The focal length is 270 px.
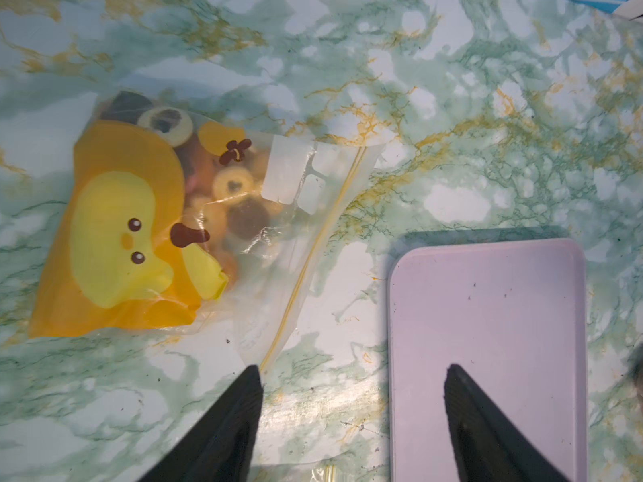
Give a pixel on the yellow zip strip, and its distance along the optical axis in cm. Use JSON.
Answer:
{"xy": [302, 275], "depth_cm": 24.9}

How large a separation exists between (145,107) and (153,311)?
0.129 metres

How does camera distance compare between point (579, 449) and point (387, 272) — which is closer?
point (387, 272)

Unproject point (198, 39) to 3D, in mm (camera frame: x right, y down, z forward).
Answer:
(-98, -152, 221)

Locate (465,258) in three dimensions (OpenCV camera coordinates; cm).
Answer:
(15.9, 1.8, 28.4)

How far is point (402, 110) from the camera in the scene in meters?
0.261

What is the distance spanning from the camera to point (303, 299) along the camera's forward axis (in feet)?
0.822

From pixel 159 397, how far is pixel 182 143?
0.183 metres

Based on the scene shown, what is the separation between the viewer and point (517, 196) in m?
0.298

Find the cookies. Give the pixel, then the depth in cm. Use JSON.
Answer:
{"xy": [238, 183], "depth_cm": 20.0}

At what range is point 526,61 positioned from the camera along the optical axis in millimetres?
293

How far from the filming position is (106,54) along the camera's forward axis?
21.1cm

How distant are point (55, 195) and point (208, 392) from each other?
0.178 m

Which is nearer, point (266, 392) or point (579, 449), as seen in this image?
point (266, 392)

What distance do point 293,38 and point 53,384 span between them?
0.311 m

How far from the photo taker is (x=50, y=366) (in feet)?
0.711

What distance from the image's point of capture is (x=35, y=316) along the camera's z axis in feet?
0.606

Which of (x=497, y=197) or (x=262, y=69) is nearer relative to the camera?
(x=262, y=69)

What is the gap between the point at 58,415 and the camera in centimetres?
21.9
